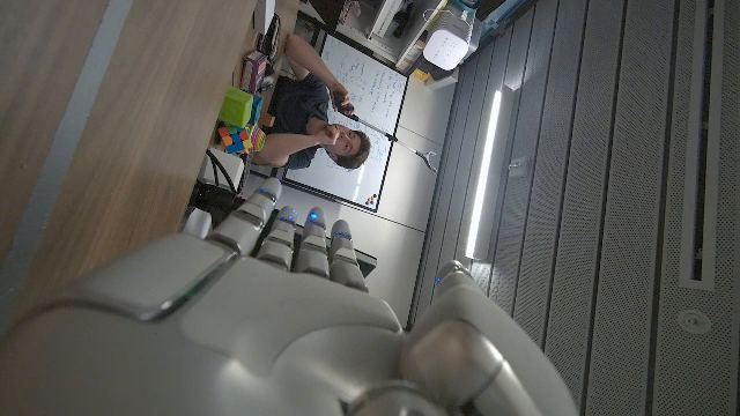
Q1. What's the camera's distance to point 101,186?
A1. I'd estimate 0.207m.

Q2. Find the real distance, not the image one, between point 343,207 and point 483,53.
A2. I'd say 1.925m.

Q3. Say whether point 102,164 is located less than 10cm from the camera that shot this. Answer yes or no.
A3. No.

